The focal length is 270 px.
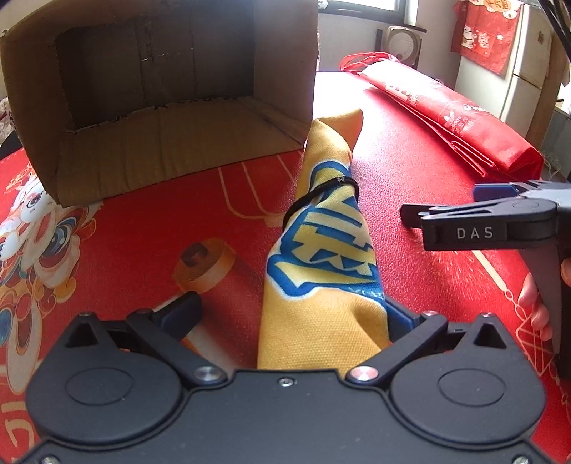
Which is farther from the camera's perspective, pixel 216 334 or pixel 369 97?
pixel 369 97

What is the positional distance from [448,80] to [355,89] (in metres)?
1.714

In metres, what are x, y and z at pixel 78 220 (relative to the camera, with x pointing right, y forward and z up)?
(-0.201, 0.201, 0.012)

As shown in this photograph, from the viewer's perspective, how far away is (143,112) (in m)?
0.288

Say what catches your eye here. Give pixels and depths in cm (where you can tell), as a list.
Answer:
- cardboard box [160, 89]: 29.3 cm
- black band [310, 195]
- rolled yellow bag [321, 250]: 12.8 cm

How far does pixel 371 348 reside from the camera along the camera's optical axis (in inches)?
3.50

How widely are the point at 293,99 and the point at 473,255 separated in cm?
23.8

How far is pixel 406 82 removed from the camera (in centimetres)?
35.3

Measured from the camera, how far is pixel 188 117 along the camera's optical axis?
0.972 ft

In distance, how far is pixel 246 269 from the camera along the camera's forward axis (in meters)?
0.169

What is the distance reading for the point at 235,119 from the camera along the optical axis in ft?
0.998

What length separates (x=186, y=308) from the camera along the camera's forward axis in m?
0.121

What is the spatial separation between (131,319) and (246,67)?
342mm

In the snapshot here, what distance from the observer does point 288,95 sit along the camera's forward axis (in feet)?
0.892

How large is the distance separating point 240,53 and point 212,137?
132 millimetres

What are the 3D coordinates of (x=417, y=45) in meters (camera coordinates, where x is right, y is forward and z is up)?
(0.850, 1.246, 1.210)

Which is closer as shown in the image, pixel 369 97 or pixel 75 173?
pixel 75 173
